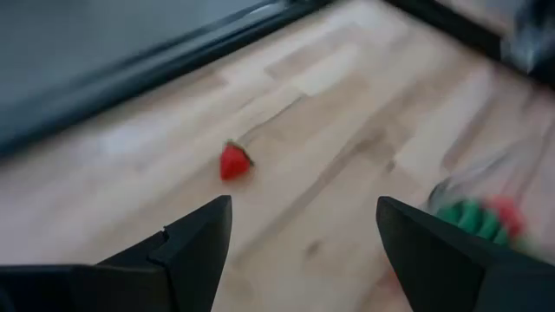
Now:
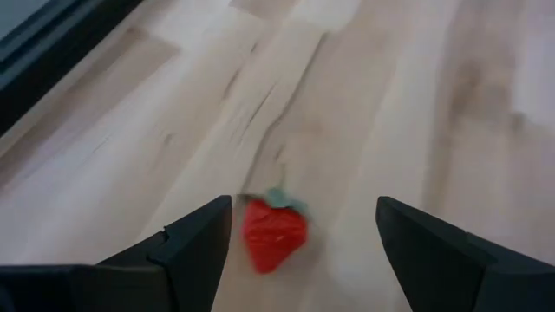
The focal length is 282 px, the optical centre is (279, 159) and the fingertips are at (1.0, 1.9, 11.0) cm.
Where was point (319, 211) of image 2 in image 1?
[261, 166]
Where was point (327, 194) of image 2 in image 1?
[268, 162]
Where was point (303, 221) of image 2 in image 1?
[249, 162]
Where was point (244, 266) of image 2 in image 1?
[215, 177]
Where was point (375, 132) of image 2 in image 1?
[306, 146]
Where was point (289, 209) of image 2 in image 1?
[244, 152]
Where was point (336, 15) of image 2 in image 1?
[313, 88]
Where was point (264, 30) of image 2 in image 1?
[272, 85]
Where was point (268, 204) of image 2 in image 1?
[237, 147]
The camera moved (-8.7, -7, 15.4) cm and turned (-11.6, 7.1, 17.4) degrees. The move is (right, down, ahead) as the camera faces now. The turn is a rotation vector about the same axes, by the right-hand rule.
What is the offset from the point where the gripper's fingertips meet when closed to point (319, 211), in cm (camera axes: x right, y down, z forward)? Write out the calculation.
In image 1: (261, 166)
Lens distortion: small
Corrected for the turn = (261, 166) rotated by (11.6, -7.1, -17.4) degrees = (220, 120)
Disparity in x = 220 - 319 = -99 px
Pixels from centre = 220 - 279 = -59 px
Depth = (focal length * move right - pixels from centre * move ahead) / disparity = (282 * (-8.7) - (-59) * 15.4) / (-99) = (-2453.4 - (-908.6)) / (-99) = -1544.8 / (-99) = 15.6 cm
Right of the camera = (x - centre x) * depth / focal length = (319 - 279) * 15.6 / 282 = 2.2 cm
Down from the camera = (y - centre y) * depth / focal length = (211 - 159) * 15.6 / 282 = 2.9 cm
From the fingertips = (right, down, depth) - fingertips = (2.2, 2.9, 15.6) - (1.0, 1.9, 11.0) = (1.2, 1.0, 4.6) cm
Between the fingers? no
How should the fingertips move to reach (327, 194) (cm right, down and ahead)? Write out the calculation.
In image 1: (268, 162)
Lens distortion: small
Corrected for the turn = (268, 162) rotated by (11.6, -7.1, -17.4) degrees = (225, 113)
Disparity in x = 225 - 327 = -102 px
Pixels from centre = 225 - 279 = -54 px
Depth = (focal length * move right - pixels from centre * move ahead) / disparity = (282 * (-8.7) - (-54) * 15.4) / (-102) = (-2453.4 - (-831.6)) / (-102) = -1621.8 / (-102) = 15.9 cm
Right of the camera = (x - centre x) * depth / focal length = (327 - 279) * 15.9 / 282 = 2.7 cm
Down from the camera = (y - centre y) * depth / focal length = (194 - 159) * 15.9 / 282 = 2.0 cm
From the fingertips = (right, down, depth) - fingertips = (2.7, 2.0, 15.9) - (1.0, 1.9, 11.0) = (1.7, 0.1, 4.9) cm
Between the fingers? no
